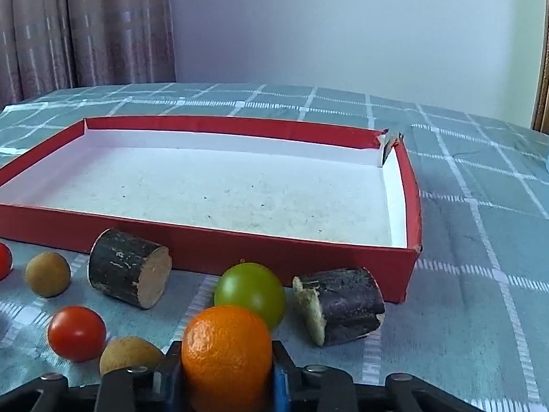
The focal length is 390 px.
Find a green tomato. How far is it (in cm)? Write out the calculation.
Location: (249, 295)
Edges: (220, 277), (285, 308)
Apparent span = √((285 − 220)² + (308 − 277)²) = 72 px
Real span ≈ 3.2 cm
Distance from the camera = focal length × real span / apparent span = 390 × 3.2 / 72 = 17.3 cm
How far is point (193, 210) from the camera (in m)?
0.283
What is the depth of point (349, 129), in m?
0.333
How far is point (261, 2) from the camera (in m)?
1.042
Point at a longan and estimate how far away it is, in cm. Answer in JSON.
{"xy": [129, 354], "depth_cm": 13.5}
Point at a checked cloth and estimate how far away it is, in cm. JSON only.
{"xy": [516, 354], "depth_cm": 16.1}
